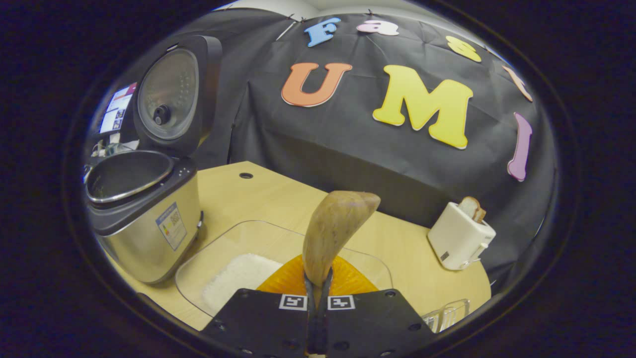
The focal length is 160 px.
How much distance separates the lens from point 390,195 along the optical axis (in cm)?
55.8

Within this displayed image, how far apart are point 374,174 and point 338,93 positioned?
40.1cm

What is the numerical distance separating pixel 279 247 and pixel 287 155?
0.535 metres

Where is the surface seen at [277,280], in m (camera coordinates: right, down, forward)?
(-0.025, 0.066, 0.093)

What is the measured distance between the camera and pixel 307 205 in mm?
498

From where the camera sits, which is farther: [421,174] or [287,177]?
[287,177]

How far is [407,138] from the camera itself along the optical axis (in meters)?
0.468

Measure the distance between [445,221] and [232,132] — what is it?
44.53 inches

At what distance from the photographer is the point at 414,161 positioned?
1.549 ft

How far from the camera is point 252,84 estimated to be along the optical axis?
0.701m

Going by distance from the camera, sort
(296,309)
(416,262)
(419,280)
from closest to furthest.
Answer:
(296,309)
(419,280)
(416,262)

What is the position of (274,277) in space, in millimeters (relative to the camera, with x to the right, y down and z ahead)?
(-28, 65, 97)

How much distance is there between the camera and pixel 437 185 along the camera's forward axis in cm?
44.9

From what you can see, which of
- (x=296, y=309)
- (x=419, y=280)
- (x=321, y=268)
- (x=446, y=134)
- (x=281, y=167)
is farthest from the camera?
(x=281, y=167)

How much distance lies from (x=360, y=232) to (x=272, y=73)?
97.6 centimetres

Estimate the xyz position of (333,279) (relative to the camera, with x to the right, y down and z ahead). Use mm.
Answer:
(12, 65, 95)

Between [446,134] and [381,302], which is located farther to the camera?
[446,134]

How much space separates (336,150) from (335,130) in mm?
92

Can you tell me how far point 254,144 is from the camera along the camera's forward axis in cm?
81.6

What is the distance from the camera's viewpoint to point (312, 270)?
0.305ft

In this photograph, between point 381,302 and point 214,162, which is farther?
point 214,162

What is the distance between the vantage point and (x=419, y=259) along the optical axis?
0.332 m

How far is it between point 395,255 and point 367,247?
8.1cm
